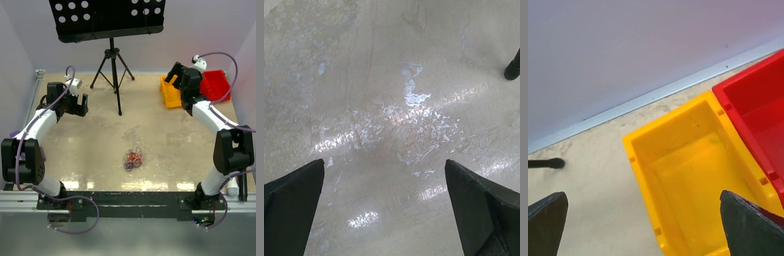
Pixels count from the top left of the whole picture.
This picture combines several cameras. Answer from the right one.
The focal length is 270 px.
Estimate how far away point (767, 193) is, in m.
0.242
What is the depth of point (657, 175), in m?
0.378
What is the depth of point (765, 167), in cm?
25.0
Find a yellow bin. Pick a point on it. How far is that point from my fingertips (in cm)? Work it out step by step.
Where the fingertips would meet: pixel (641, 197), depth ≈ 14.9 cm
Yellow bin: pixel (694, 181), depth ≈ 35.7 cm
Forward = object depth - fingertip depth = 35.7 - 14.9 = 20.8 cm
Right of the fingertips ≈ 6.8 cm
Down from the fingertips ≈ 0.4 cm
Distance = sqrt(forward^2 + right^2 + down^2) = sqrt(20.8^2 + 6.8^2 + 0.4^2) = 21.9 cm
